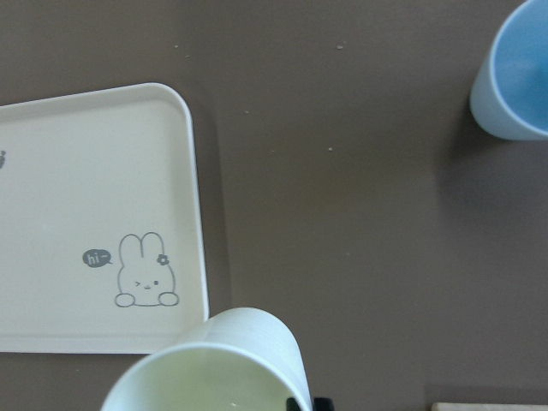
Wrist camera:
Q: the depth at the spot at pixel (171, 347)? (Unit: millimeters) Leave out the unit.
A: 189
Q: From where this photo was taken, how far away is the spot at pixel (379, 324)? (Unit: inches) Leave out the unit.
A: 11.7
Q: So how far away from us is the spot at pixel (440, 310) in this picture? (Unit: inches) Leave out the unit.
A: 11.4
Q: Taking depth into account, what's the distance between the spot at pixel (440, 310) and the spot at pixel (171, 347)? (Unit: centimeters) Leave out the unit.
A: 19.8
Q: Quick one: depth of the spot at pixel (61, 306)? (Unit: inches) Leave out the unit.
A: 14.0
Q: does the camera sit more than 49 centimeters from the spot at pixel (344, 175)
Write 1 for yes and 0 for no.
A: 0
